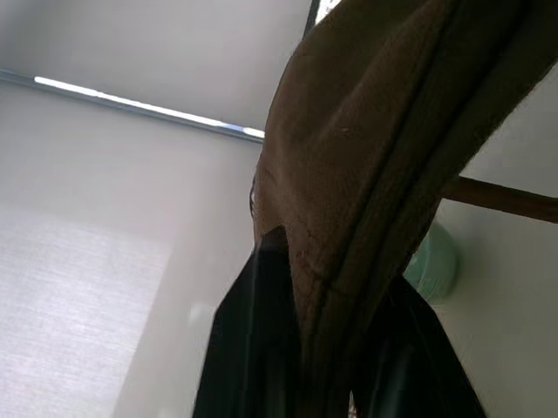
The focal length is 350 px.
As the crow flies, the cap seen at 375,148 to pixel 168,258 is 28.0 inches.
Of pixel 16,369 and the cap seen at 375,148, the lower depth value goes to the cap seen at 375,148.
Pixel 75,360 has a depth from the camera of 24.5 inches.
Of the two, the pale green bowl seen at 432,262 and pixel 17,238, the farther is pixel 17,238.
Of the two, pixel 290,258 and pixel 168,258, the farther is pixel 168,258.
